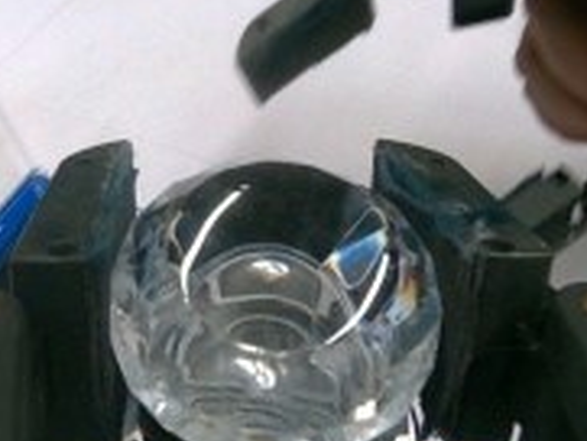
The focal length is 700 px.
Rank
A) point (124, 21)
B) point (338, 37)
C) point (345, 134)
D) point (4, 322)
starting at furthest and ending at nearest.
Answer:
point (124, 21)
point (345, 134)
point (338, 37)
point (4, 322)

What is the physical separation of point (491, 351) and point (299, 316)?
0.94 inches

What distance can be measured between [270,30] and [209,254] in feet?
0.309

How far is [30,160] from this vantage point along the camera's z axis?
0.966 feet

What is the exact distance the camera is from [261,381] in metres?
0.085

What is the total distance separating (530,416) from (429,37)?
0.330 metres

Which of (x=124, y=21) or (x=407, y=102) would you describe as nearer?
(x=407, y=102)

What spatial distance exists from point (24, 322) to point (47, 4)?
34.7 cm

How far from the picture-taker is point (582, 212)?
0.537ft

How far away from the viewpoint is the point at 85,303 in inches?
3.11

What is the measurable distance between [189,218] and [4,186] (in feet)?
0.700

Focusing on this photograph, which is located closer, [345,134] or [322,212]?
[322,212]

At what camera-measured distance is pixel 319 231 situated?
9.9 centimetres

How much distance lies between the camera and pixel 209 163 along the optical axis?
30.5cm

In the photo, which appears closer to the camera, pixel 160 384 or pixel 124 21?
pixel 160 384

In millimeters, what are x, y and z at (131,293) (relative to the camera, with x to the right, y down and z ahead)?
(-21, 9, 88)

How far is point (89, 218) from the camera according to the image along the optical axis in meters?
0.086

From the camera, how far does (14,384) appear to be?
0.064 metres

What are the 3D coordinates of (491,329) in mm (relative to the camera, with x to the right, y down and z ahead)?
(24, 13, 88)

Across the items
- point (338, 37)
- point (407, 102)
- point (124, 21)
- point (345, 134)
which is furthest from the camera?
point (124, 21)

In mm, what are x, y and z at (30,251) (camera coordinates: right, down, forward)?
(-31, 4, 79)

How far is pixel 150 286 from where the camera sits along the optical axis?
0.090 meters

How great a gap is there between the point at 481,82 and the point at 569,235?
8.47 inches
